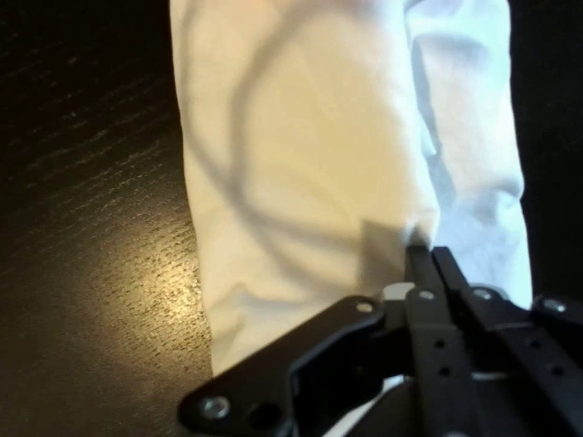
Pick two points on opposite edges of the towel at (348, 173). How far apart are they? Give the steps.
Physical size ≈ 14.8 cm
Endpoints: (186, 187), (518, 159)
Size in pixels = √((518 − 186)² + (187 − 159)²) = 333 px
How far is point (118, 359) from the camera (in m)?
0.235
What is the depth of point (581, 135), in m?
0.227
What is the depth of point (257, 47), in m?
0.183
